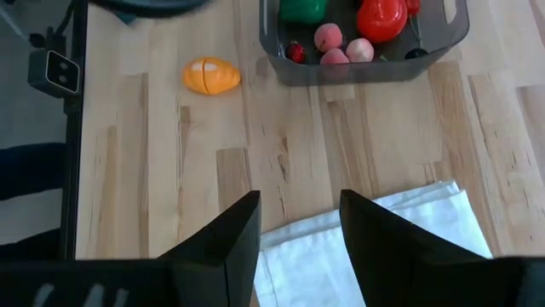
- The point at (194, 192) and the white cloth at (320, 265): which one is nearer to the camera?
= white cloth at (320, 265)
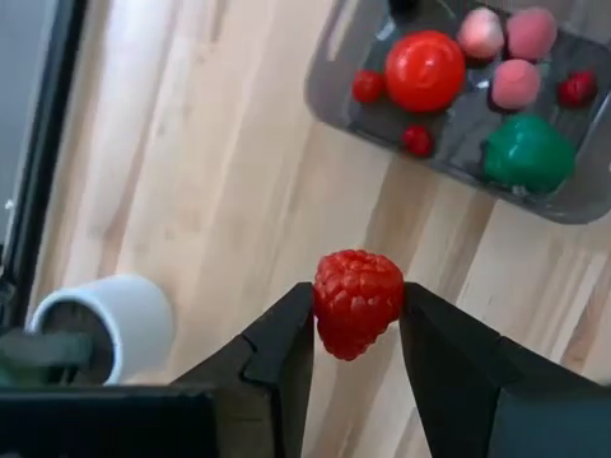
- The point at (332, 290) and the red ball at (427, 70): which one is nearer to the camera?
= point at (332, 290)
